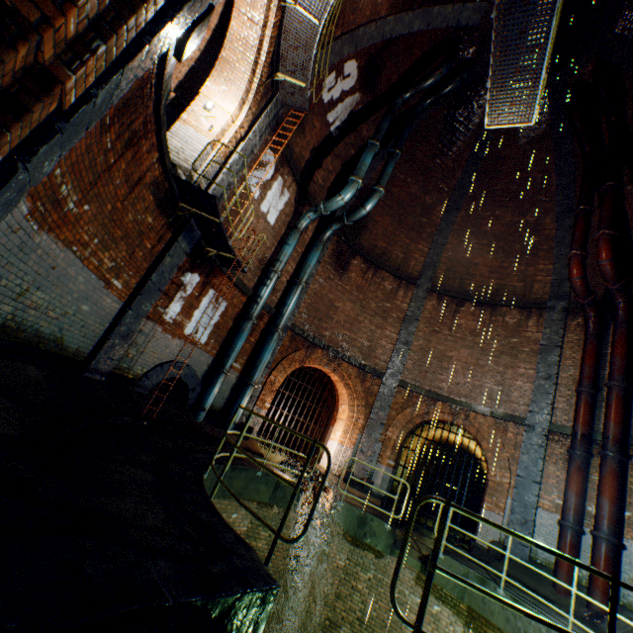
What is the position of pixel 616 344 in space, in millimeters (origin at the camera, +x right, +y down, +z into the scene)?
(9670, 908, 10195)

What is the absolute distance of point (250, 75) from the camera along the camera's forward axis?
808 centimetres

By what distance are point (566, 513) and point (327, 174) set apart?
14.5m

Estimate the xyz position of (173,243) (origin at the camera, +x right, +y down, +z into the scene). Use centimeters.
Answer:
(-347, -177, 769)

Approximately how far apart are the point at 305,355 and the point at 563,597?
1021 centimetres

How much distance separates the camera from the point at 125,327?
23.5ft

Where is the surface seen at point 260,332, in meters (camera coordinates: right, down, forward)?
(-2.13, 0.62, 12.04)

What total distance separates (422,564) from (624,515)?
5.66 meters

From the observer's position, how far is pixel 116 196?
17.5 feet

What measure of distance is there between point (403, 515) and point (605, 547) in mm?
6815

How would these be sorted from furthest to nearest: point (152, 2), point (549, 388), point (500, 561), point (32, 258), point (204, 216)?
point (549, 388)
point (500, 561)
point (204, 216)
point (32, 258)
point (152, 2)

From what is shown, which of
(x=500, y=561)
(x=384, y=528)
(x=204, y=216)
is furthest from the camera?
(x=500, y=561)

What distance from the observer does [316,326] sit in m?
13.7

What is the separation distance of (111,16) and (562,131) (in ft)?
55.7

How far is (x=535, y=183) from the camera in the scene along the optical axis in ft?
47.0

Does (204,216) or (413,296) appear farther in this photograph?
(413,296)

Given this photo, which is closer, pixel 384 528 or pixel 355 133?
pixel 384 528

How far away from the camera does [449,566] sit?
8.02 meters

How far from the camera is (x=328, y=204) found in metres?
11.8

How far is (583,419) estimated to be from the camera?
10.0 meters

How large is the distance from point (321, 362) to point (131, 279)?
833 centimetres

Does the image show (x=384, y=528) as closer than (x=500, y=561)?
Yes

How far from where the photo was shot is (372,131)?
1421 centimetres
